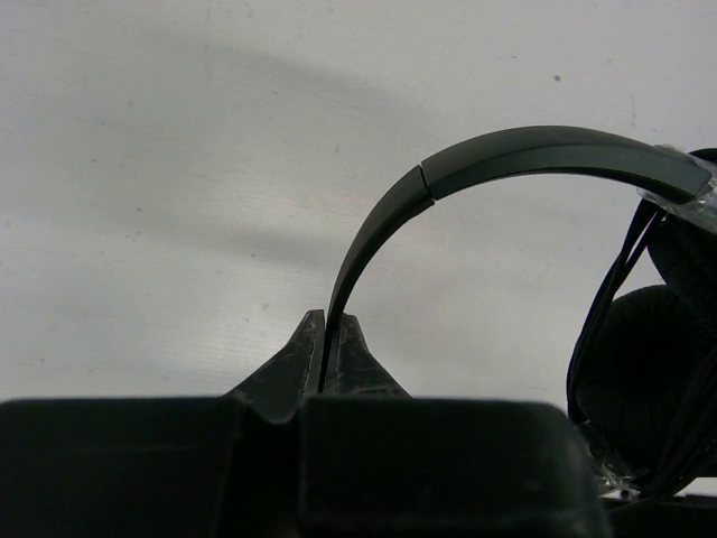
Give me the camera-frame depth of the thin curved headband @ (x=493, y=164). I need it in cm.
9.9cm
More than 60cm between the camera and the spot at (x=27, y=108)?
no
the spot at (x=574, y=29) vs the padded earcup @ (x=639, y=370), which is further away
the spot at (x=574, y=29)
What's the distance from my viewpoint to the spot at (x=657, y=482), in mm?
154mm
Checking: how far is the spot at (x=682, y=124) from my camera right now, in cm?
51.1cm
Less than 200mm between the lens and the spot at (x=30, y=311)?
no
